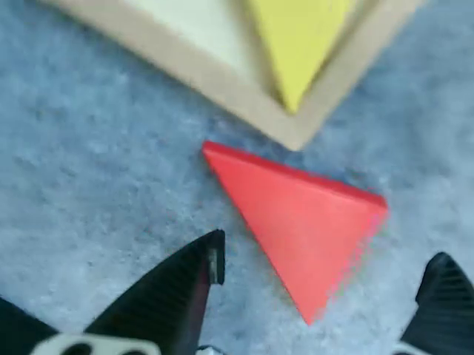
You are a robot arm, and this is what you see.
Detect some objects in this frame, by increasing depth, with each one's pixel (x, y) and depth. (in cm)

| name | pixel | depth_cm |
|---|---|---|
| yellow triangle block | [298, 36] | 8.9 |
| wooden tray | [212, 46] | 9.6 |
| red triangle block | [312, 229] | 11.8 |

